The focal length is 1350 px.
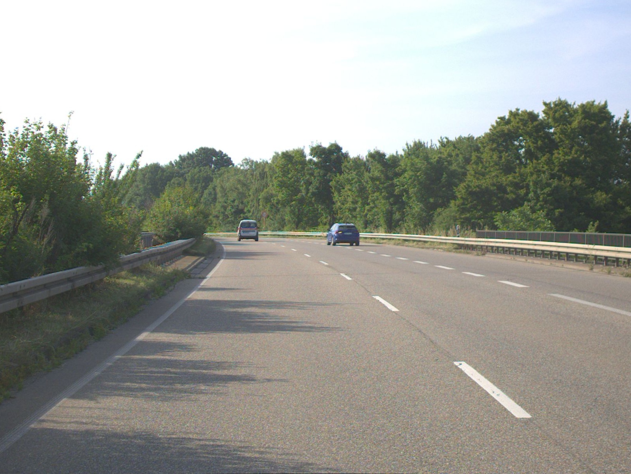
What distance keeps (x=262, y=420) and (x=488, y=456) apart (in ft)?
6.96

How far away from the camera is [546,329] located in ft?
61.2

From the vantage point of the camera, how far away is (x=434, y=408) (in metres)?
11.0

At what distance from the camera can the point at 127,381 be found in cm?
1269

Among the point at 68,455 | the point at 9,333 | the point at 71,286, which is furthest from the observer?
the point at 71,286

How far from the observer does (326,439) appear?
938 cm

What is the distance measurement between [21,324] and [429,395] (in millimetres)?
6209

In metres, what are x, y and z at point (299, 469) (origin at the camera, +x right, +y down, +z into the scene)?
(-0.10, 1.42, 8.34)

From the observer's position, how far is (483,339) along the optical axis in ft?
56.6

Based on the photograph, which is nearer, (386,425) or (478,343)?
(386,425)

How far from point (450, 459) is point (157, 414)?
8.98 ft

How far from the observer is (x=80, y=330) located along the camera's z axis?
1589 centimetres

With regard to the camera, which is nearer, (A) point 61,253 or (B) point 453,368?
(B) point 453,368

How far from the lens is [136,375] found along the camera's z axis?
520 inches

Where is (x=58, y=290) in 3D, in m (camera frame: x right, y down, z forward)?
(-3.32, 0.69, 17.47)

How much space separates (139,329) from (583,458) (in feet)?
35.0

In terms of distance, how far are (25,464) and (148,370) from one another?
211 inches

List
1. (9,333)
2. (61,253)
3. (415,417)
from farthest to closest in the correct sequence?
(61,253) > (9,333) > (415,417)

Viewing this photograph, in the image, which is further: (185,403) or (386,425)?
(185,403)

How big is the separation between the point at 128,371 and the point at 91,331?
9.44ft

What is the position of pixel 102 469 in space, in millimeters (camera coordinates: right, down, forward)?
(-1309, 1420, 8307)

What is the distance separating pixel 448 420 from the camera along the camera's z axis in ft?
33.9

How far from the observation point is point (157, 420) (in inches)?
407
